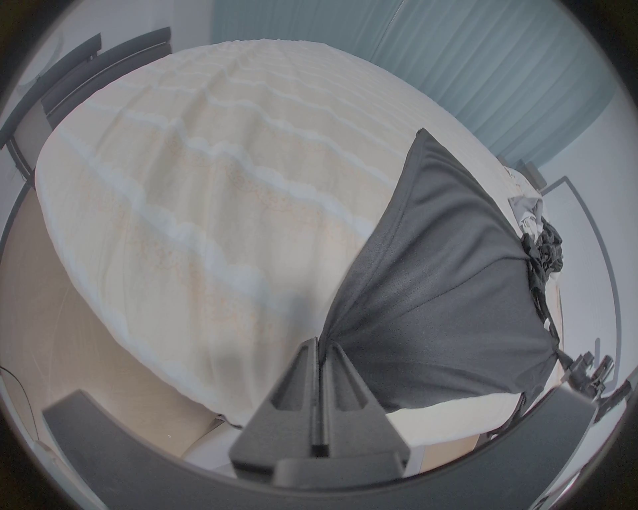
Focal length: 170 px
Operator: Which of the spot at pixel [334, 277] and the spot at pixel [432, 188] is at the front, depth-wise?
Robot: spot at pixel [334, 277]
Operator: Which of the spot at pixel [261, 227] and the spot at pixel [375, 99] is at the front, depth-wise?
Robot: spot at pixel [261, 227]
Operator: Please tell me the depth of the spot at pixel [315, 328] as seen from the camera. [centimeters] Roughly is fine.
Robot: 9
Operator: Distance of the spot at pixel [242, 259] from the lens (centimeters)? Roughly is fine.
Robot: 9
